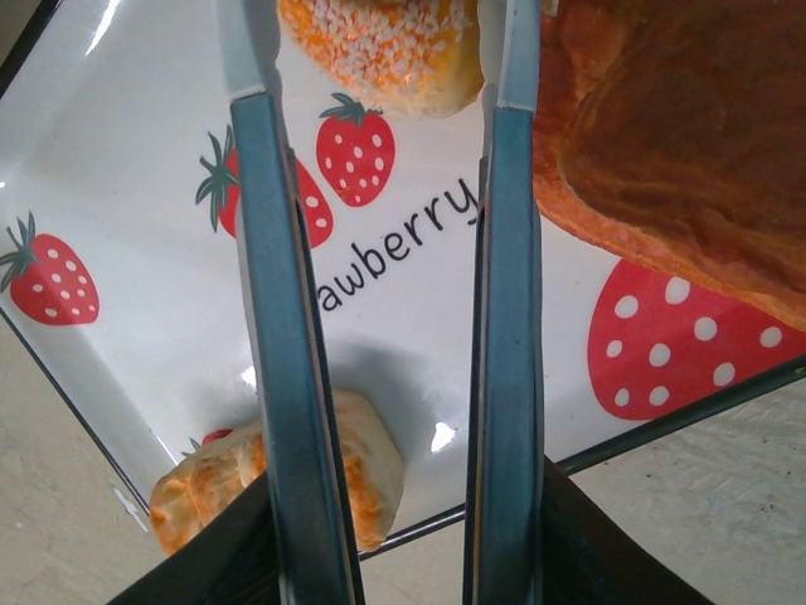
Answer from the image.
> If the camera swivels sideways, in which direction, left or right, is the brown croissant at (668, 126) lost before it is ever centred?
Left.
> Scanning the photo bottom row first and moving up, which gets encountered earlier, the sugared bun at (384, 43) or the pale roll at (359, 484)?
The pale roll.
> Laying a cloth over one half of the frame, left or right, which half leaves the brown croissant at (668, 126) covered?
Right.
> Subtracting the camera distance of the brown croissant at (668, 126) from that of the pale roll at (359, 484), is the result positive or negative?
Positive.
